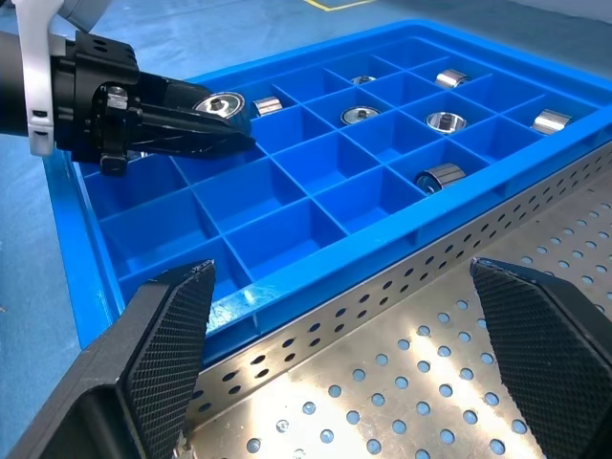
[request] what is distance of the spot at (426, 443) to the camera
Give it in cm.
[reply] 17 centimeters
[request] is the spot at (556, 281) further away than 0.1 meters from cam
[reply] no
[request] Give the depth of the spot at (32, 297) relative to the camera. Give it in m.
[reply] 0.24 meters
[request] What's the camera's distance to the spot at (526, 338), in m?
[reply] 0.08 meters
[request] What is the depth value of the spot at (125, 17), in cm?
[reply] 66 centimeters
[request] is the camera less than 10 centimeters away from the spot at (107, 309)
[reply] no
